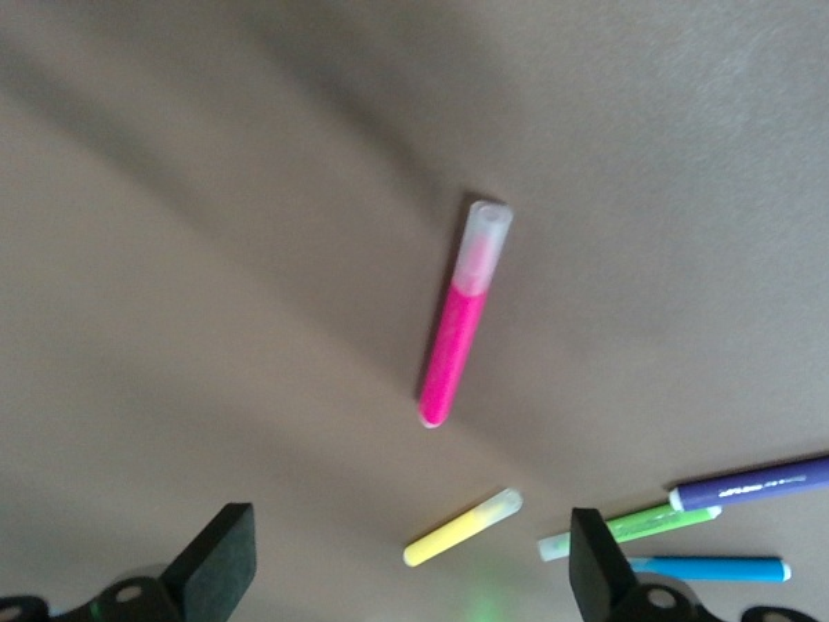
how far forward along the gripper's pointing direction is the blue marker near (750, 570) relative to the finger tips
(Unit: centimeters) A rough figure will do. 22 centimeters
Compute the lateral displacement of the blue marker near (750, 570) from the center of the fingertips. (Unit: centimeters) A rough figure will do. Right: 24 centimeters
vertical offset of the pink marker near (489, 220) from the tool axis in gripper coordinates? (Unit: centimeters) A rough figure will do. Up: 10 centimeters
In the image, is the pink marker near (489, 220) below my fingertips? No
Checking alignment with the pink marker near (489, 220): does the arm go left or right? Right
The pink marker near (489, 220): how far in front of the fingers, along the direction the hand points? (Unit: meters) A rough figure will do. 0.04 meters
